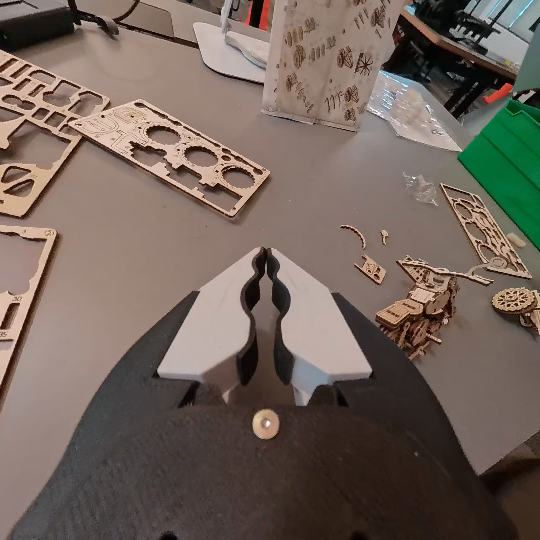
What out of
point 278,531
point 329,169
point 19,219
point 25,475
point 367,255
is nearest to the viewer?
point 278,531

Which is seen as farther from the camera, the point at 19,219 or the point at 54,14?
the point at 54,14

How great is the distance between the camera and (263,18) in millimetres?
2200

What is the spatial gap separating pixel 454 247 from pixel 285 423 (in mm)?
356

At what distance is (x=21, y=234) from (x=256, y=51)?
1.507 ft

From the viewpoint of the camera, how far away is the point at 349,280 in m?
0.220

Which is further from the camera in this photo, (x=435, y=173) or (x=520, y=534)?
(x=435, y=173)

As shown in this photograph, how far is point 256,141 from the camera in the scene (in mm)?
285

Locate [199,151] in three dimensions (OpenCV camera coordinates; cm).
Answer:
(-7.6, -12.7, 24.3)

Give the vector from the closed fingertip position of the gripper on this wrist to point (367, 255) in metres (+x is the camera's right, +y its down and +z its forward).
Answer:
(0.102, -0.001, 0.086)

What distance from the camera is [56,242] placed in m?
0.156

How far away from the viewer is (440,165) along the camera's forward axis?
1.381 feet

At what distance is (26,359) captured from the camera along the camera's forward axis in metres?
0.123

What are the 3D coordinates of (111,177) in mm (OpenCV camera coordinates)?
(-136, -80, 195)

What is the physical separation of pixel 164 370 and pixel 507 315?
0.369 metres

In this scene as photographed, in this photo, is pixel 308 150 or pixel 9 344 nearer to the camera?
pixel 9 344

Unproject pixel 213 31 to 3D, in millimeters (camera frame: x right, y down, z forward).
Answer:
(-98, -412, 392)

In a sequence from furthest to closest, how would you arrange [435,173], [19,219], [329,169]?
[435,173], [329,169], [19,219]

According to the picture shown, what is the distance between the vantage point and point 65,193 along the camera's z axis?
0.175m

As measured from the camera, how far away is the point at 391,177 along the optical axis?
34.5cm

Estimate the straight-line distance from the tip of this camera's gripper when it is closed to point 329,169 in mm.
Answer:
209

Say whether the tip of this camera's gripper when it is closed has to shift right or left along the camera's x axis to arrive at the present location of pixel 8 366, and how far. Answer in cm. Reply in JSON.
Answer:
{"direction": "left", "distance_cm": 13.8}

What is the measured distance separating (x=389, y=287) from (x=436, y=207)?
0.201 metres

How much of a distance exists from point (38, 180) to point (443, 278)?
0.325 m

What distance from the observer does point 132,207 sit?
0.187 m

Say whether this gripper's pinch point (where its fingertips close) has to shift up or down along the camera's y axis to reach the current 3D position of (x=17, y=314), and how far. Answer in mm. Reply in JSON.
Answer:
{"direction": "down", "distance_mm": 39}

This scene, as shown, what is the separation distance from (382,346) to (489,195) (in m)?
0.536
